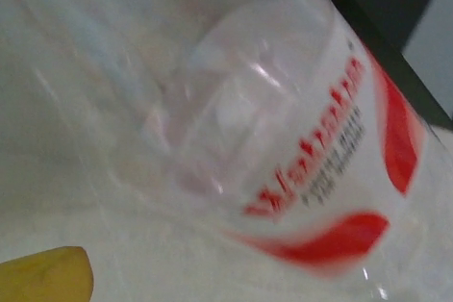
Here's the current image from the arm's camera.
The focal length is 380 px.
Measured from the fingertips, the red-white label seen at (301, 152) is 3.6 centimetres away.
